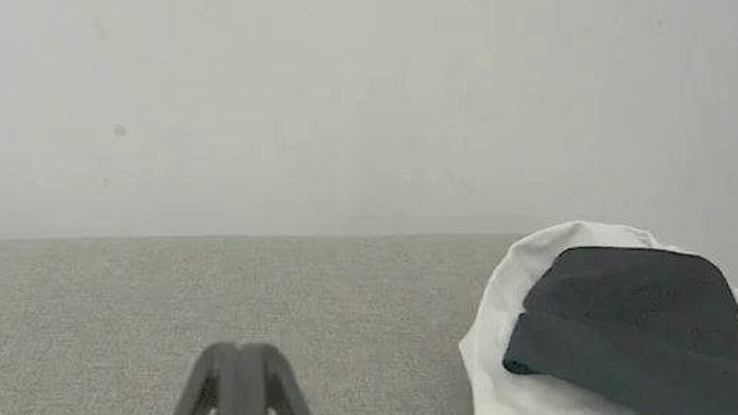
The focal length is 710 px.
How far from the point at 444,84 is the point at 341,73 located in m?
0.089

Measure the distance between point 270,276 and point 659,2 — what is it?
41.3cm

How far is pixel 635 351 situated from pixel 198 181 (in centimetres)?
43.6

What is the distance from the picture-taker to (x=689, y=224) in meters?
0.730

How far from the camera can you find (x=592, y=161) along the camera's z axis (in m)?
0.688

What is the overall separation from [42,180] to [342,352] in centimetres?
39.7

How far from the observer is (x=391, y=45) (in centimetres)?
61.8

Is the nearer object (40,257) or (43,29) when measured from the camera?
(40,257)

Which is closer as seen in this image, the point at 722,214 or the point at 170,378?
the point at 170,378

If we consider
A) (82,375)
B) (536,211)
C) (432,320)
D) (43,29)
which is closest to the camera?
(82,375)

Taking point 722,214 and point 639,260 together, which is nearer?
point 639,260

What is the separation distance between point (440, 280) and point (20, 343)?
0.252m

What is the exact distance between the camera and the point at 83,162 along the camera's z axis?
2.022 ft

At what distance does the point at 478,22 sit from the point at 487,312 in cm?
34.8

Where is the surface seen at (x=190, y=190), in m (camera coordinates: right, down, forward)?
(-0.167, -0.017, 0.642)

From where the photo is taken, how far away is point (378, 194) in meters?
0.671

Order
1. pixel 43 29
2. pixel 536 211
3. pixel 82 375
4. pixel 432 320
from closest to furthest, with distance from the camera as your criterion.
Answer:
pixel 82 375
pixel 432 320
pixel 43 29
pixel 536 211

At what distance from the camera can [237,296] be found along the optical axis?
1.343 feet

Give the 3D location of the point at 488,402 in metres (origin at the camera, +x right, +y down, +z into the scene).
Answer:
(0.046, 0.078, 0.286)

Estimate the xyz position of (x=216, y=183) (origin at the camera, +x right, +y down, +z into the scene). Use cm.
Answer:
(-14.2, -2.3, 64.4)

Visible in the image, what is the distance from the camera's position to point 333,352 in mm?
360

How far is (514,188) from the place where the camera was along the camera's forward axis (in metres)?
0.688

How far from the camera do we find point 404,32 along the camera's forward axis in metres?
0.615
